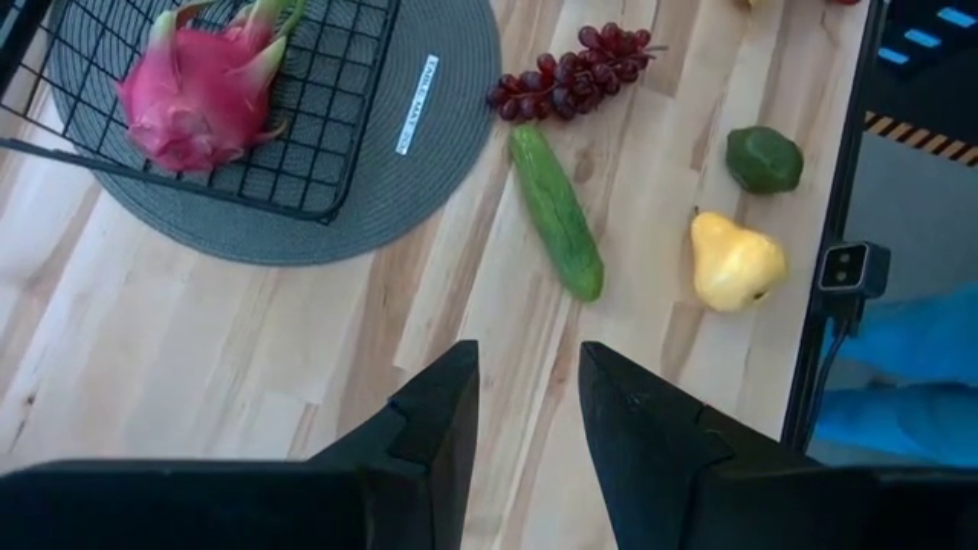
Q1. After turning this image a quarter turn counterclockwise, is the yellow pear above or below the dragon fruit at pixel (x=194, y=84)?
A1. above

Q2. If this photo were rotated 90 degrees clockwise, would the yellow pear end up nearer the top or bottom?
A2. bottom

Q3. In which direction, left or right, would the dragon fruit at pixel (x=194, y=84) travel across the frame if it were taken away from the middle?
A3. left

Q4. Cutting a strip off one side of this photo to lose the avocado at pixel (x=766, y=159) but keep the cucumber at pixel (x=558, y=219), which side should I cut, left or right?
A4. right

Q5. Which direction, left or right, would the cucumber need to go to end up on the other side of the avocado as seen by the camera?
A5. right

